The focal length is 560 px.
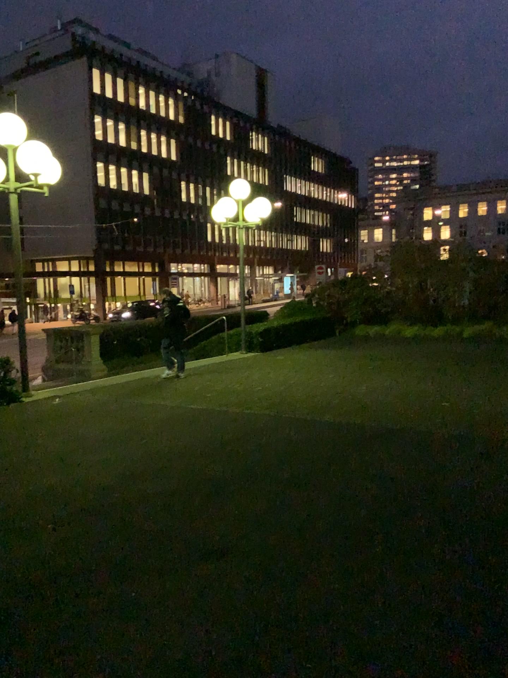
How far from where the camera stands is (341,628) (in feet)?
8.61

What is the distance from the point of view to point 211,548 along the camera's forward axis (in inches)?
136

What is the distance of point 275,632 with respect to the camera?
8.51ft

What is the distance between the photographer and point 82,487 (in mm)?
4586

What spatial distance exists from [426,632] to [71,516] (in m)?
2.54

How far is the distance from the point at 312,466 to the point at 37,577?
247cm

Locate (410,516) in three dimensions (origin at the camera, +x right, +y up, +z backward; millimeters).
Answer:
(1076, -1264, -3842)

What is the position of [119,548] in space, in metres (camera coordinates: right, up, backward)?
(-0.83, -1.34, -3.48)

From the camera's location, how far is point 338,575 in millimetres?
3105

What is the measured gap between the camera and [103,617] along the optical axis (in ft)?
9.05

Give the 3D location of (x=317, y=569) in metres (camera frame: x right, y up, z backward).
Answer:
(0.36, -1.34, -3.17)

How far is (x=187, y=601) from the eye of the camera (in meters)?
2.87

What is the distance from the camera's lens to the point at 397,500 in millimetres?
4121

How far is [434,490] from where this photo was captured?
4.30 meters
